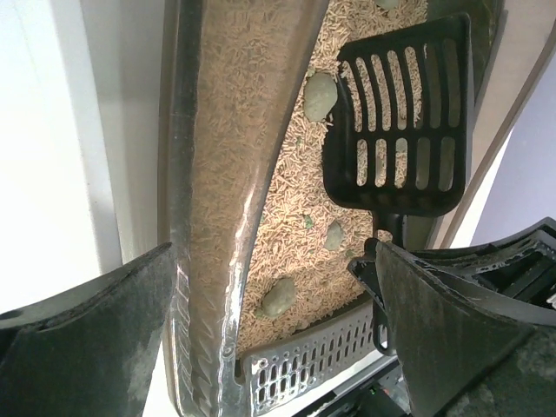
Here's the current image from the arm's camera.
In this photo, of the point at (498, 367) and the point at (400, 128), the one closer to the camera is the point at (498, 367).
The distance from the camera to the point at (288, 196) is 246 mm.
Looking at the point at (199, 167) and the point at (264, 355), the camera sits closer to the point at (199, 167).
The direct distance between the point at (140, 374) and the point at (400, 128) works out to 203 mm.
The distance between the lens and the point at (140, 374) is 111 mm.
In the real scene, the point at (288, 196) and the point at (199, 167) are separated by 109 mm, point to point.
